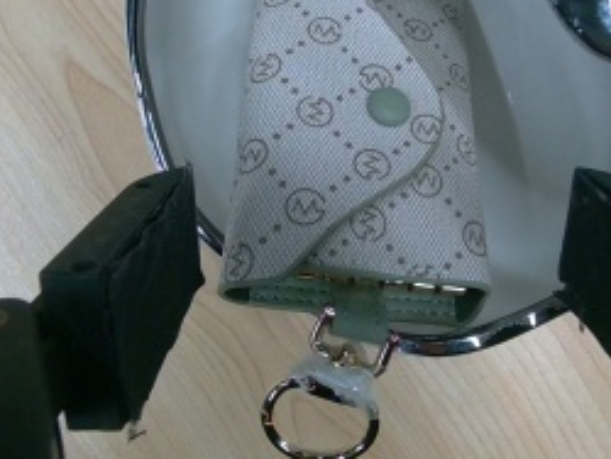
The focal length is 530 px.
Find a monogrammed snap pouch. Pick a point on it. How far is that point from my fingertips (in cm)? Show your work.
Where the fingertips would meet: pixel (378, 196), depth ≈ 11.2 cm
Monogrammed snap pouch: pixel (358, 223), depth ≈ 11.9 cm
Forward = object depth - fingertip depth = 11.9 - 11.2 = 0.7 cm
Right of the fingertips ≈ -0.4 cm
Down from the fingertips ≈ 0.6 cm
Distance = √(forward² + right² + down²) = √(0.7² + (-0.4)² + 0.6²) = 1.0 cm
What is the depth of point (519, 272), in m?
0.13
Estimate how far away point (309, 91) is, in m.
0.13
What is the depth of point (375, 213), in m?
0.12
